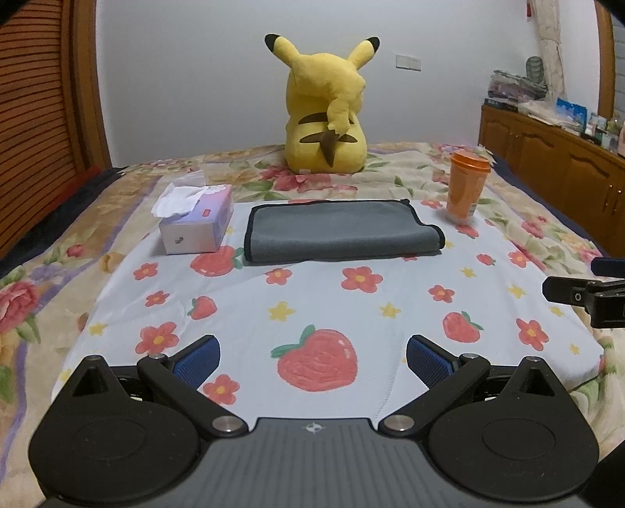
[request] What is the depth value of point (x=409, y=149)?
A: 2894 millimetres
B: 4997 millimetres
C: 971 millimetres
D: 1676 millimetres
[reply] C
[request] 2000 millimetres: is the wooden cabinet at (x=555, y=168) farther than that from the camera?
A: Yes
B: No
[reply] B
[request] Nearer to camera: the tissue box at (x=195, y=231), or the white fruit-print sheet at (x=313, y=305)?
A: the tissue box
B: the white fruit-print sheet
[reply] B
[request] Measure how far point (x=458, y=190) and the white fruit-print sheet at (x=313, y=305) are from each other.
A: 852 millimetres
B: 231 millimetres
C: 552 millimetres
D: 357 millimetres
[reply] D
[request] What's the spatial distance between the wooden cabinet at (x=555, y=168) and the orange lidded cup at (x=467, y=188)?
A: 759 millimetres
B: 1173 millimetres
[reply] B
[request] Less than 900 millimetres between the lens and the grey towel at (x=340, y=231)?
A: Yes
B: No
[reply] A
[request] What distance is the yellow plush toy at (x=326, y=113) from the camera at?
A: 462 millimetres
B: 314 millimetres
C: 682 millimetres
[reply] C
[request] What depth does the camera see point (x=395, y=339) at?
A: 290 millimetres
B: 495 millimetres
[reply] A
